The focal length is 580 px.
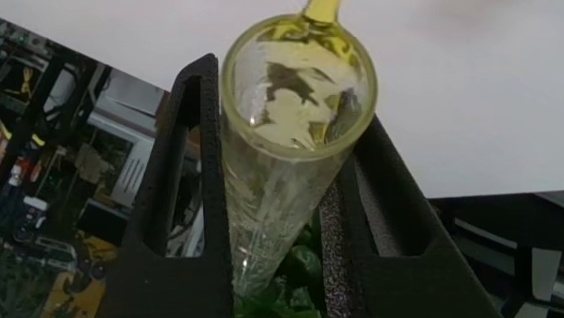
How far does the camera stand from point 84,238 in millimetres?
2743

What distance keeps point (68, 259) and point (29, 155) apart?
79.7 centimetres

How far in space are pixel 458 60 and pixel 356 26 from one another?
42 millimetres

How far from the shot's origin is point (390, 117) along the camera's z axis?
336mm

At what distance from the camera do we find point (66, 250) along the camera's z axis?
269.4 centimetres

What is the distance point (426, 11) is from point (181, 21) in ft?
0.486

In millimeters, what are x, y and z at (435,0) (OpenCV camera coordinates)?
(52, -54, 201)

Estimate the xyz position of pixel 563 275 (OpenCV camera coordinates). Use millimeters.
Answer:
(1110, 455, 2510)

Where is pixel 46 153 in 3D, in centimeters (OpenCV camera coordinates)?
(-87.2, -2.0, 207.9)

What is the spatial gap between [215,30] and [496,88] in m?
0.142

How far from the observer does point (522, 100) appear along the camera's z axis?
253 mm

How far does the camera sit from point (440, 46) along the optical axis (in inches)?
9.13

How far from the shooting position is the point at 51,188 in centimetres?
267.0

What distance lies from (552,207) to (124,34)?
5.982 feet

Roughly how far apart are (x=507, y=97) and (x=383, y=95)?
2.63 inches

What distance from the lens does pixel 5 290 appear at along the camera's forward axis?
321.1cm

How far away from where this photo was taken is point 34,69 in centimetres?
268.2

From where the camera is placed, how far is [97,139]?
111.43 inches
